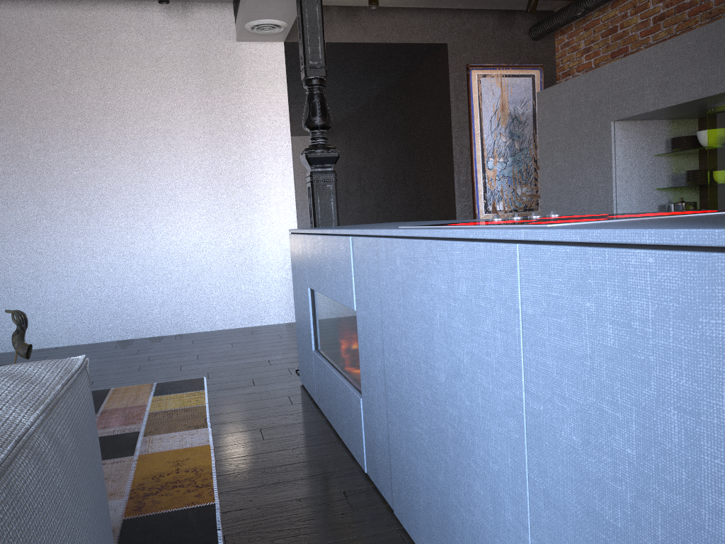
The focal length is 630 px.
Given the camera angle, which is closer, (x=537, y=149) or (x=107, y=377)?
(x=107, y=377)

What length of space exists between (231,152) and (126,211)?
0.99 m

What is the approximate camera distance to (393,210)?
7.72 meters

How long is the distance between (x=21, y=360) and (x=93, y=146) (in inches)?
68.7

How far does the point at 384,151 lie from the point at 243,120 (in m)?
2.86

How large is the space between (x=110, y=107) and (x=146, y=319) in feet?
5.73

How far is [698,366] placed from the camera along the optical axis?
649mm

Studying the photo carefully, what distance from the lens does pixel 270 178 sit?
5.42 meters

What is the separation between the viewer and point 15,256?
4.95 meters

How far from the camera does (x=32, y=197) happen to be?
195 inches

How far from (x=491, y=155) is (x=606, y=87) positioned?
1675 mm

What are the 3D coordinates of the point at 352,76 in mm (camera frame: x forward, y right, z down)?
(6818, -111, -2170)

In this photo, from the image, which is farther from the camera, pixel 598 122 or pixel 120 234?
pixel 120 234

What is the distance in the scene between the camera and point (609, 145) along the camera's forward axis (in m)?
4.29

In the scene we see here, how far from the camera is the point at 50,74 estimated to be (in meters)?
4.92

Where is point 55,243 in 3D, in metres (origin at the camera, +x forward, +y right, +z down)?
(5.02, -2.45, -0.26)

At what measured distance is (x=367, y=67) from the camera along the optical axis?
648cm

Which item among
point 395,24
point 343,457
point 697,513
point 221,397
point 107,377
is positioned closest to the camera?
point 697,513

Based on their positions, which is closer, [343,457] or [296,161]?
[343,457]

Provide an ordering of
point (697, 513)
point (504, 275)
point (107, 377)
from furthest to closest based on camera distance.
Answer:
1. point (107, 377)
2. point (504, 275)
3. point (697, 513)

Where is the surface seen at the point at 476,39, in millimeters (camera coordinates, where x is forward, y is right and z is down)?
(5817, 1053, -2193)

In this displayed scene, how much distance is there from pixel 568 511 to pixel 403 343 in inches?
29.0

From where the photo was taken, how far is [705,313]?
0.63m
